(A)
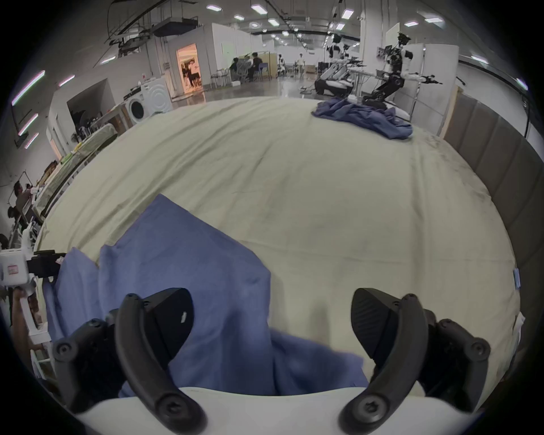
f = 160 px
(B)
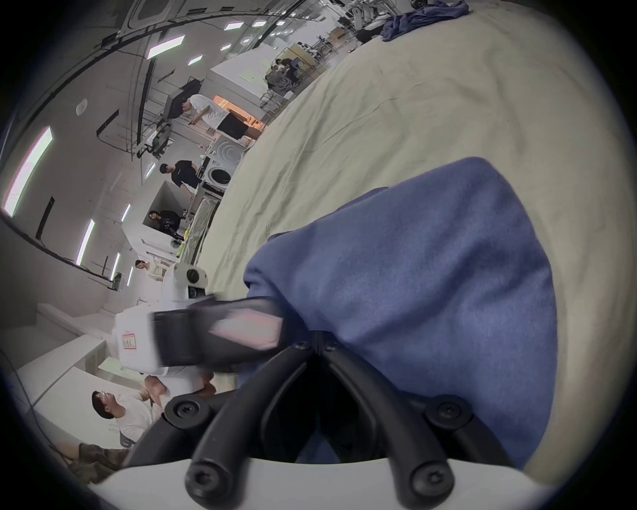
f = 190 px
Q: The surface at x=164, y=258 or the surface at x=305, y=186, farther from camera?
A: the surface at x=164, y=258
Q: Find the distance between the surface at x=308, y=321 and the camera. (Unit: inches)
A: roughly 4.7 inches
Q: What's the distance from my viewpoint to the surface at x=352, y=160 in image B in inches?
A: roughly 7.0 inches
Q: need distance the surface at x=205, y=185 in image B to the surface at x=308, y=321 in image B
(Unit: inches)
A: roughly 137.9 inches
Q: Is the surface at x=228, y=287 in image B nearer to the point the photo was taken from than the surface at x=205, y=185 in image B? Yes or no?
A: yes
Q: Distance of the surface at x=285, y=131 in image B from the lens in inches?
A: roughly 18.7 inches
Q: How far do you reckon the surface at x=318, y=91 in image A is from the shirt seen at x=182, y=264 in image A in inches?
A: roughly 160.2 inches
